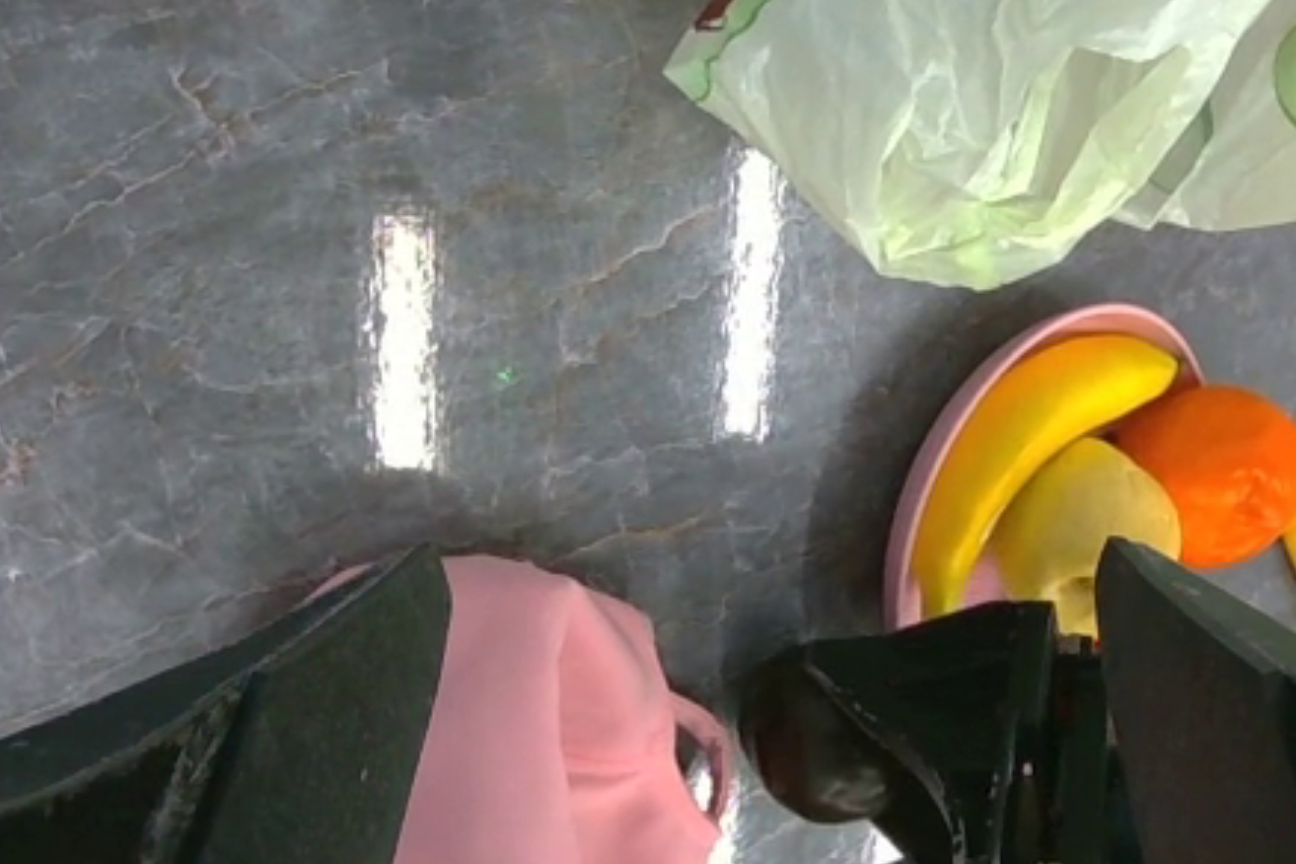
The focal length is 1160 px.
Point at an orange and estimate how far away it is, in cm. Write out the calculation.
Pixel: (1226, 451)
Endpoints: (1183, 392), (1269, 544)
Apparent size = √((1269 - 1183)² + (544 - 392)²) = 175 px
True size ≈ 7.4 cm
Depth = focal length · true size / apparent size = 1160 · 7.4 / 175 = 49.1 cm
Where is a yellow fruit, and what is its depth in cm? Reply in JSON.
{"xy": [1081, 383], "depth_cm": 44.9}
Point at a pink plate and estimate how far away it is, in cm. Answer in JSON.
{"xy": [1114, 318], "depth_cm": 46.8}
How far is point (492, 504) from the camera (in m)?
0.346
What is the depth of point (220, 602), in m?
0.304
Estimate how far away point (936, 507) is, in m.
0.427
